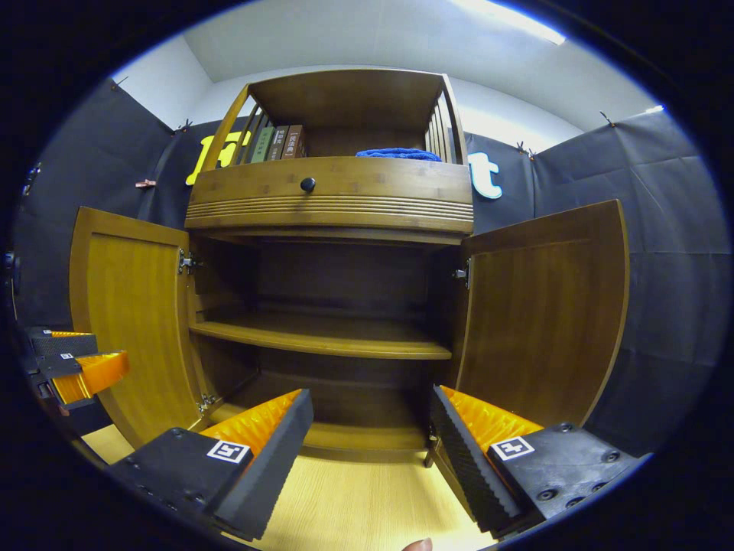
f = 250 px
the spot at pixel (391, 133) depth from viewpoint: 791 mm.
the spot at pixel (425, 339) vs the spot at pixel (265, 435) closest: The spot at pixel (265, 435).
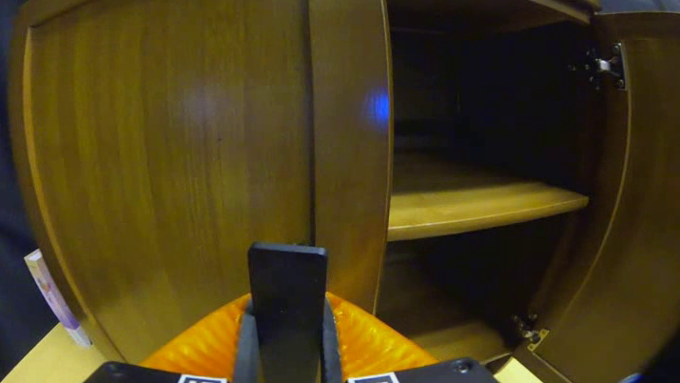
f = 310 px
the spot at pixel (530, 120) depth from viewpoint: 356 mm.
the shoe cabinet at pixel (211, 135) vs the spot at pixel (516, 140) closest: The shoe cabinet at pixel (211, 135).
